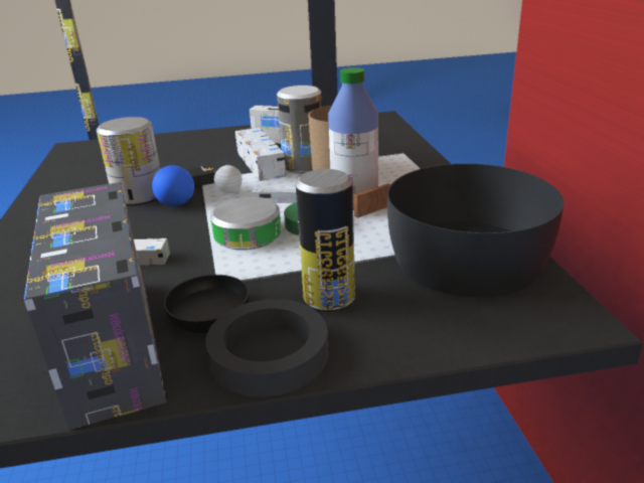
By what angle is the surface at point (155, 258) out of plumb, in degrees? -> 0
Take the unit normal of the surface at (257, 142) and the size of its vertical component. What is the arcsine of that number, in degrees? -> 90
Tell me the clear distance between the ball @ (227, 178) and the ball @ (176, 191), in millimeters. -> 30
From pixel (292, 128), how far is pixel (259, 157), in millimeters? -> 66
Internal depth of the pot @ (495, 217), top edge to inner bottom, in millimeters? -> 72
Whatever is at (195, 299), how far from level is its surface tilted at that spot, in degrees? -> 0
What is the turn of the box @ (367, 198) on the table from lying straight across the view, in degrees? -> 35
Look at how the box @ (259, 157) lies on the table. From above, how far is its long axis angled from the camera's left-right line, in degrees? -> 69
